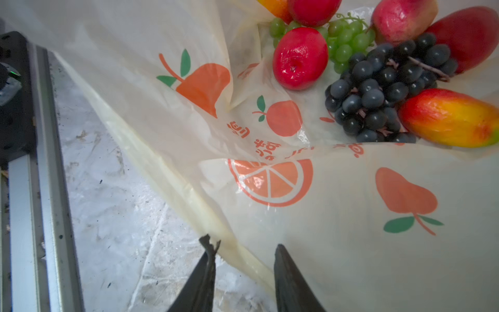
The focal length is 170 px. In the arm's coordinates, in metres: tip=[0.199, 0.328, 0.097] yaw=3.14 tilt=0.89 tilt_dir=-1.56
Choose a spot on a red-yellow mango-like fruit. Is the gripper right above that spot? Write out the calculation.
Red-yellow mango-like fruit: at (451, 118)
Where the gripper would land: (247, 248)
Gap right in the picture ~ 0.200 m
Gap up in the picture ~ 0.109 m
Picture right, in the arm's axes = (cos(yaw), sin(yaw)) = (cos(3.14), sin(3.14)) = (-1.000, 0.002)
Picture up, in the arm's axes = (-sin(yaw), cos(yaw)) = (-0.002, -1.000)
Move = gap right * picture right + gap up * picture up = 0.200 * (-1.000, 0.002) + 0.109 * (-0.002, -1.000) = (-0.200, -0.109) m
New position = tip + move = (0.199, 0.328) + (-0.200, -0.109) = (-0.001, 0.219) m
Distance to move = sqrt((-0.200)**2 + (-0.109)**2) = 0.228 m
Lined up (within 0.02 m)? 0.228 >= 0.02, so no
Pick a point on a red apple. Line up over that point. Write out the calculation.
Red apple: at (299, 57)
Where the gripper would land: (247, 248)
Gap right in the picture ~ 0.054 m
Gap up in the picture ~ 0.169 m
Picture right, in the arm's axes = (cos(yaw), sin(yaw)) = (cos(3.14), sin(3.14)) = (-1.000, 0.002)
Picture up, in the arm's axes = (-sin(yaw), cos(yaw)) = (-0.002, -1.000)
Move = gap right * picture right + gap up * picture up = 0.054 * (-1.000, 0.002) + 0.169 * (-0.002, -1.000) = (-0.054, -0.169) m
New position = tip + move = (0.199, 0.328) + (-0.054, -0.169) = (0.145, 0.159) m
Distance to move = sqrt((-0.054)**2 + (-0.169)**2) = 0.177 m
Lined up to begin with (within 0.02 m)? 0.177 >= 0.02, so no
